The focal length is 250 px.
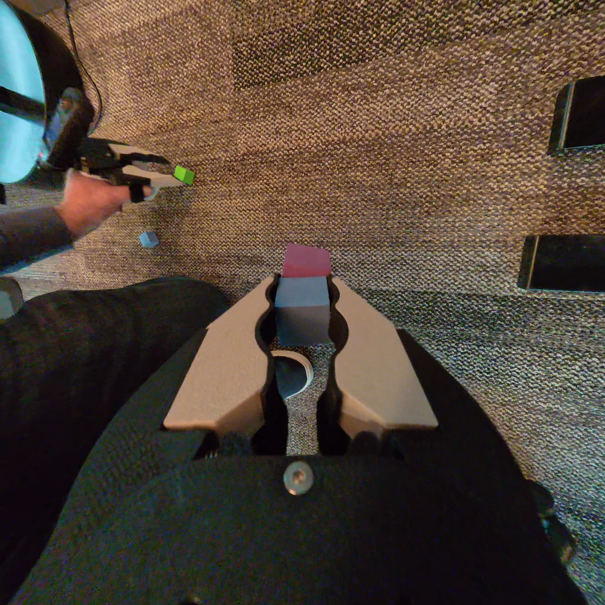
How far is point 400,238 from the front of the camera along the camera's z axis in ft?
1.418

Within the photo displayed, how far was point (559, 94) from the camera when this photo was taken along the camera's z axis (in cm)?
32.9

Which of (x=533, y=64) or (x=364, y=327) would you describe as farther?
(x=533, y=64)

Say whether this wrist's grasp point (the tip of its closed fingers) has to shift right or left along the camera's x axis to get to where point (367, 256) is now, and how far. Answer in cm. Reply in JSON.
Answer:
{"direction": "right", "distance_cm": 11.6}

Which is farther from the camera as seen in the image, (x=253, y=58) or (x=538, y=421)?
(x=253, y=58)

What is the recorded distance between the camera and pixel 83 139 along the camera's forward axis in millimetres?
377

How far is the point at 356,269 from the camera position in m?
0.467

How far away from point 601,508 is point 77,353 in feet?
2.641

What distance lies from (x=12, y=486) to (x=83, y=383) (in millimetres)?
94

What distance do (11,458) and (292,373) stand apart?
15.13 inches

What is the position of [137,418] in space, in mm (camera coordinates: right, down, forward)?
(-41, 29, 63)

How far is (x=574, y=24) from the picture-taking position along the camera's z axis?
0.316 meters

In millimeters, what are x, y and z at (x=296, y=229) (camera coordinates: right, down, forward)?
(-12, -141, 488)

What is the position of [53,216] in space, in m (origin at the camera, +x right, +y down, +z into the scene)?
(-0.375, -0.129, 0.382)

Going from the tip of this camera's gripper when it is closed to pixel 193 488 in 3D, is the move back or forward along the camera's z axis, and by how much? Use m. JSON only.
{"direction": "back", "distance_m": 0.105}

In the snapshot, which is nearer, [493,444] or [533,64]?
[493,444]

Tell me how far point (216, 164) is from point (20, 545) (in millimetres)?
572

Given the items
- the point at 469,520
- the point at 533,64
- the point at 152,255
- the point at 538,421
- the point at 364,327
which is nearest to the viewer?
the point at 469,520

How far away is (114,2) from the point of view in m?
0.512

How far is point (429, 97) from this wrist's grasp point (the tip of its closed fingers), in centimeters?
41.5

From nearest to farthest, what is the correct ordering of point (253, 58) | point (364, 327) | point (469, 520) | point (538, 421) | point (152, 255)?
point (469, 520) < point (364, 327) < point (538, 421) < point (253, 58) < point (152, 255)

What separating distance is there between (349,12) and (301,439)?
791 millimetres

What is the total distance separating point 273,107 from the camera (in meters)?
0.455

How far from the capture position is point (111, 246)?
0.656 m

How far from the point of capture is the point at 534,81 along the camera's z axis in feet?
1.111

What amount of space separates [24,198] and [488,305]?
1184mm

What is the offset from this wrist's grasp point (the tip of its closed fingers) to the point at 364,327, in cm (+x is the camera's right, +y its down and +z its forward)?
(2.2, 2.4, -5.8)
